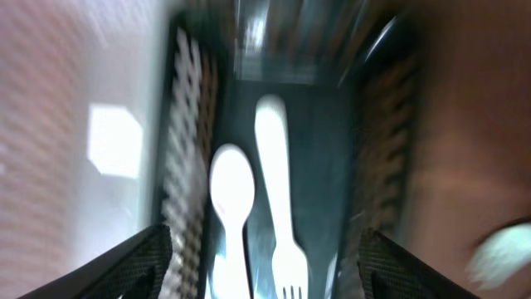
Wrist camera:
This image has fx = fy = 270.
- In top-left-origin pixel coordinates, would checking whether the y of the white spoon seen at 231,173 exceeds the y of the white fork seen at 290,264 return true? Answer in JSON.
- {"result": "no"}
- If the photo were read like a map with north at the top, which of the white fork seen at 290,264 or the white spoon seen at 231,173 would be further south? Answer in JSON.
- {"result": "the white fork"}
